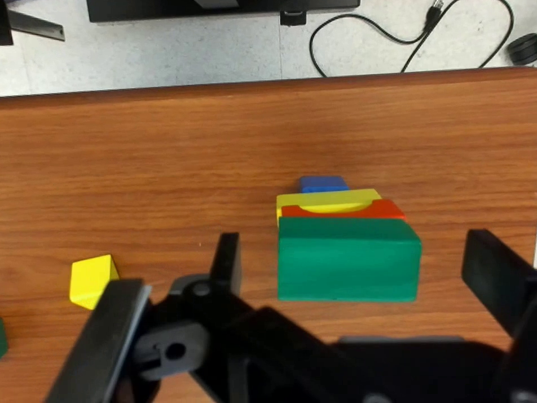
- the green block near (348, 257) depth from viewpoint: 18.2 centimeters
- the green block near (348, 257) measured width: 3.8 centimeters
- the green block near (348, 257) size along longest axis: 6.2 centimeters
